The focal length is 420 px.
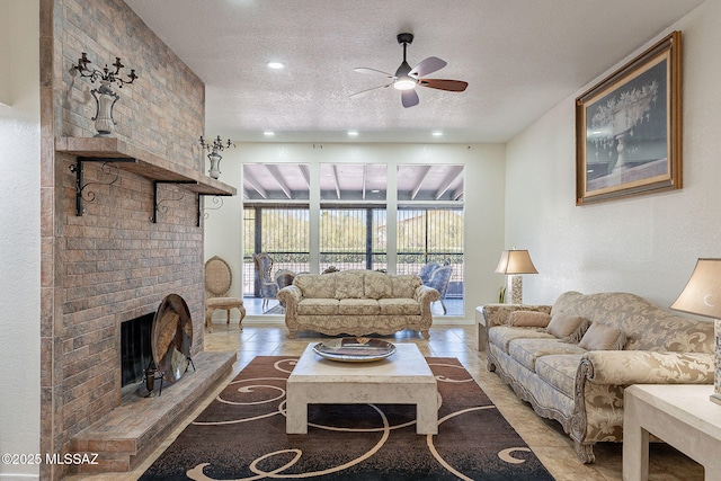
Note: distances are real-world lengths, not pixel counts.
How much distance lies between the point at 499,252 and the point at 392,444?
482 centimetres

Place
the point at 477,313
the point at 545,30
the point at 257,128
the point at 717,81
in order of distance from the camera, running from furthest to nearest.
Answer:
the point at 257,128 > the point at 477,313 > the point at 545,30 > the point at 717,81

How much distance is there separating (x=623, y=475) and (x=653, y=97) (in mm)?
2718

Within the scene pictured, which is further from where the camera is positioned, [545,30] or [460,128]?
[460,128]

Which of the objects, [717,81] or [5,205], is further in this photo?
[717,81]

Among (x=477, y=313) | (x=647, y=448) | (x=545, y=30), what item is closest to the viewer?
(x=647, y=448)

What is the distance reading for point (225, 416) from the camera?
10.5 ft

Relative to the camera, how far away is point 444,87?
3441 mm

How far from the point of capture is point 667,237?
3180 mm

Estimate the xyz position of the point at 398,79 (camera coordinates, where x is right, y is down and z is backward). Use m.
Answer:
(0.29, -1.24, -3.27)

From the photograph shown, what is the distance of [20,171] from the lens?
2.25 metres

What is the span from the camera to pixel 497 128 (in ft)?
19.9

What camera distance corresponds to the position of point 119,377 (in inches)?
113

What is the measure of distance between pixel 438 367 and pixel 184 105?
362cm

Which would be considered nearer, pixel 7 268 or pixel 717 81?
pixel 7 268

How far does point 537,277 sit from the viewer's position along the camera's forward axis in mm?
5512

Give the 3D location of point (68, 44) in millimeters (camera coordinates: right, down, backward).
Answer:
(-1636, -1097, -2373)

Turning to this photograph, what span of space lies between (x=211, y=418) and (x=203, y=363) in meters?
0.86

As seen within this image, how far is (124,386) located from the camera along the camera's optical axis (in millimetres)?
3115

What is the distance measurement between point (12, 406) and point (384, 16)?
130 inches

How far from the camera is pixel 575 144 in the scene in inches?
177

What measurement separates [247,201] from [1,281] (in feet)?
16.1

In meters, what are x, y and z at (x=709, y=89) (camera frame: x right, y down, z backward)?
(2.31, -1.00, -2.81)
